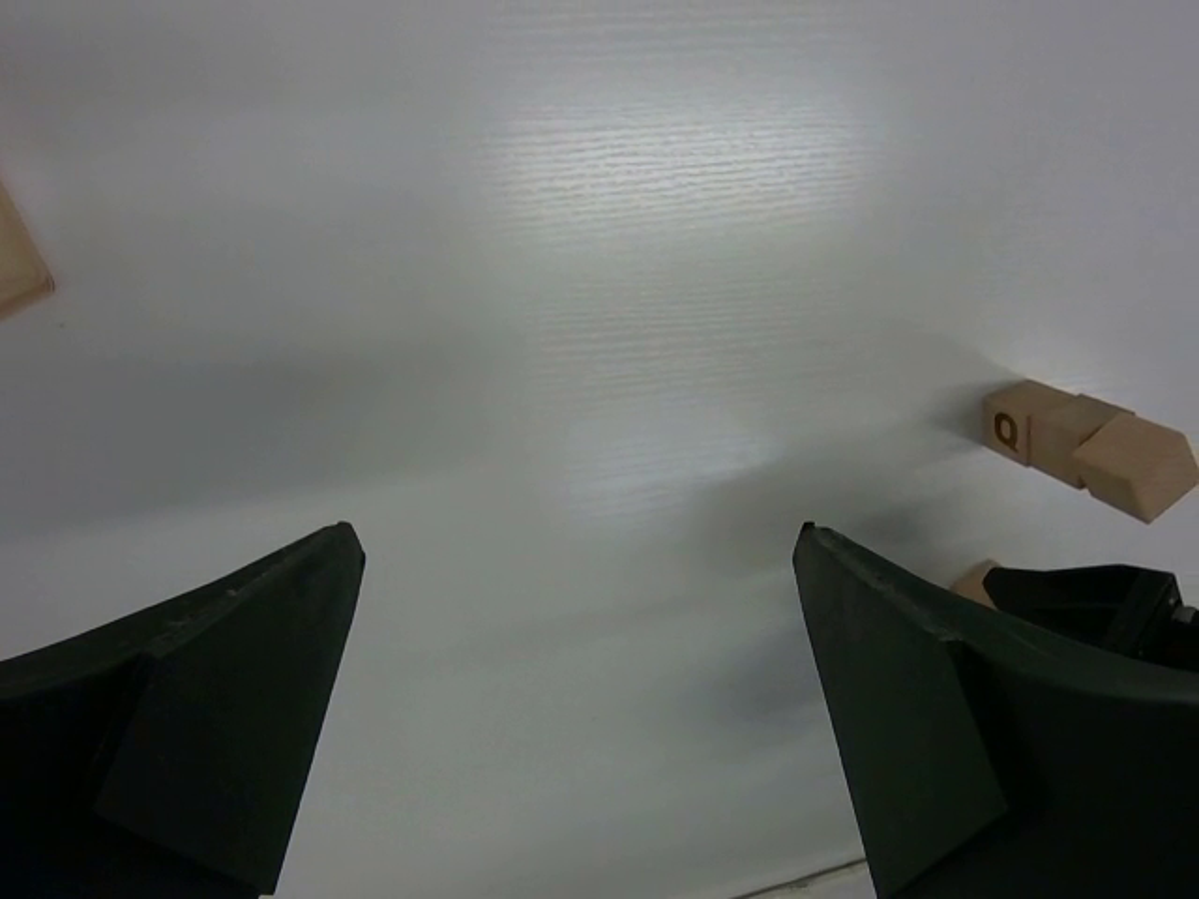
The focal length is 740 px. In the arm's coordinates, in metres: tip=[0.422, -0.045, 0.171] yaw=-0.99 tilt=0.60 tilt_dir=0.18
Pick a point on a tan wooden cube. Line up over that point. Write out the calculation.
Tan wooden cube: at (1068, 426)
Going straight down, the gripper lands at: (484, 375)
Offset right in the image ≈ 0.254 m
Offset up in the image ≈ -0.029 m
Image right, in the arm's axes = (cos(yaw), sin(yaw)) = (cos(-0.99), sin(-0.99)) = (0.549, -0.836)
Image up, in the arm's axes = (-sin(yaw), cos(yaw)) = (0.836, 0.549)
Move = offset right · image right + offset up · image up = 0.254 · (0.549, -0.836) + (-0.029) · (0.836, 0.549) = (0.115, -0.228) m
Goal = tip + move = (0.422, -0.045) + (0.115, -0.228) = (0.537, -0.273) m
Length of the move = √(0.115² + (-0.228)²) = 0.255 m
Lined up already (within 0.02 m)? 0.255 ≥ 0.02, so no
